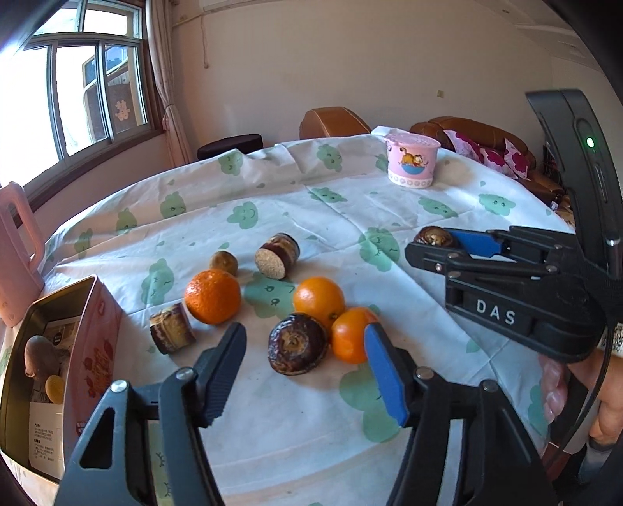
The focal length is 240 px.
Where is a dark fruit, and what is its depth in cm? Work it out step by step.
Position in the image: (297, 343)
Edges: (268, 344), (328, 344)
Size in pixels = 328 − 268 = 60 px
True size ≈ 3.8 cm
Depth = focal length × true size / size in pixels = 240 × 3.8 / 60 = 15.2 cm
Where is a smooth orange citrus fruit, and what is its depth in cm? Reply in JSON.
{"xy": [213, 299], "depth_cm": 16.3}
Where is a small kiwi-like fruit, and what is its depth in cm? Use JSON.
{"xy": [224, 260], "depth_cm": 21.1}
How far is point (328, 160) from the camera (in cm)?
39.8
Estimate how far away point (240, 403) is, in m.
0.130
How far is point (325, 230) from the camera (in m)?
0.272
